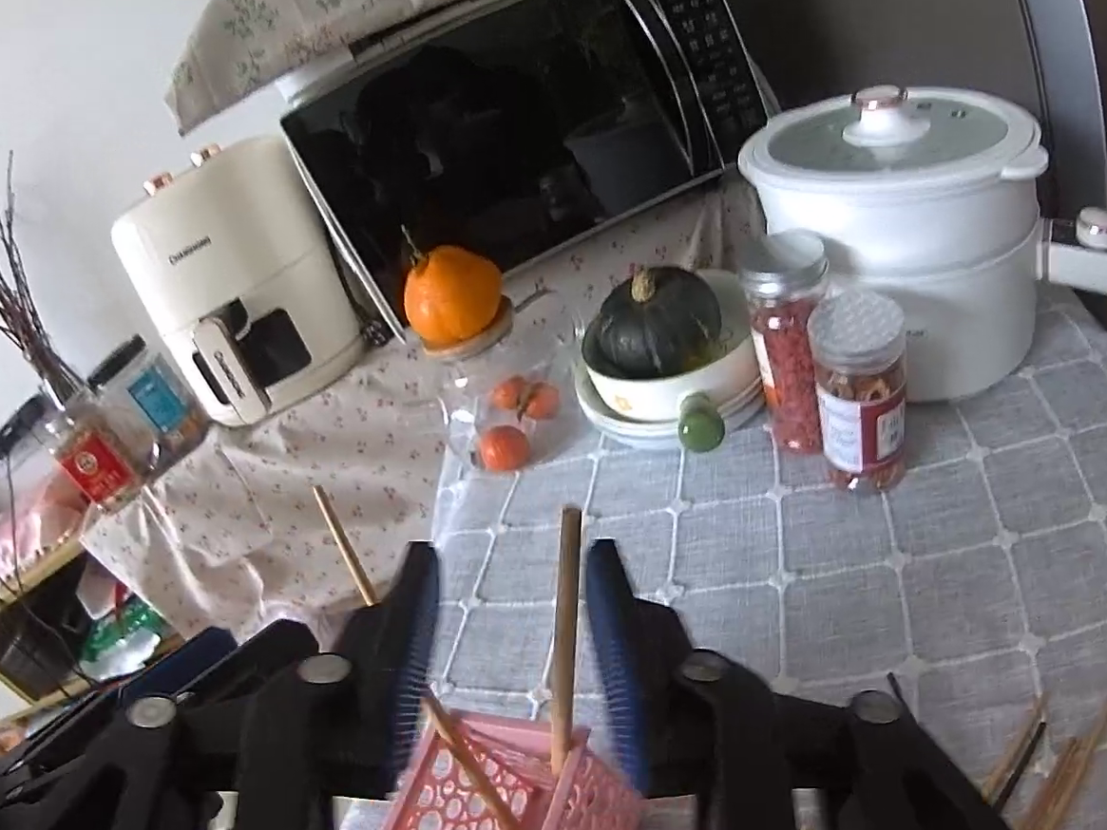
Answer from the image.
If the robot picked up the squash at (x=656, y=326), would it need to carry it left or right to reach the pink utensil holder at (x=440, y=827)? left
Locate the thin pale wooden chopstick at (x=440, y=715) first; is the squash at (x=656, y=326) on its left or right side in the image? right
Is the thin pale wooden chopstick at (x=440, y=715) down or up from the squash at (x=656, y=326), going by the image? down
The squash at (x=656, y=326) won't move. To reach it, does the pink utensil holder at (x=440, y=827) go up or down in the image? up
